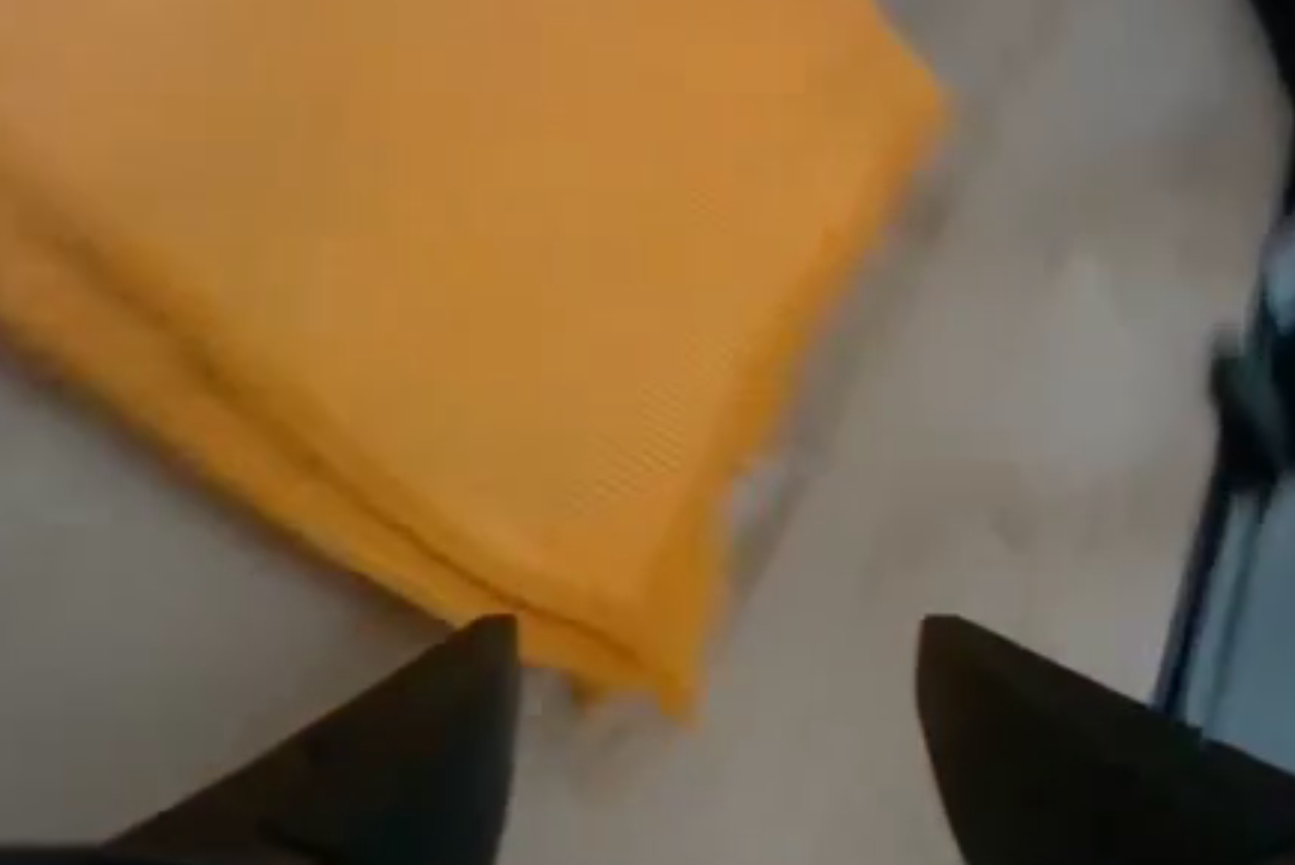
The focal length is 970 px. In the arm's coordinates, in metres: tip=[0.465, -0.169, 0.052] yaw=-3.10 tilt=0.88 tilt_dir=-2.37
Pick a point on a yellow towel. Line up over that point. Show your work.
Yellow towel: pixel (420, 208)
Going straight down, the gripper lands at: (475, 674)
Error right in the image ≈ -0.015 m
Error up in the image ≈ 0.072 m
Image right, in the arm's axes = (cos(yaw), sin(yaw)) = (cos(-3.10), sin(-3.10)) = (-0.999, -0.042)
Image up, in the arm's axes = (-sin(yaw), cos(yaw)) = (0.042, -0.999)
Move = error right * image right + error up * image up = -0.015 * (-0.999, -0.042) + 0.072 * (0.042, -0.999) = (0.018, -0.071) m
Target = tip + move = (0.465, -0.169) + (0.018, -0.071) = (0.483, -0.240) m
Length of the move = sqrt(0.018^2 + (-0.071)^2) = 0.073 m
Already lined up (within 0.02 m)? 0.073 >= 0.02, so no
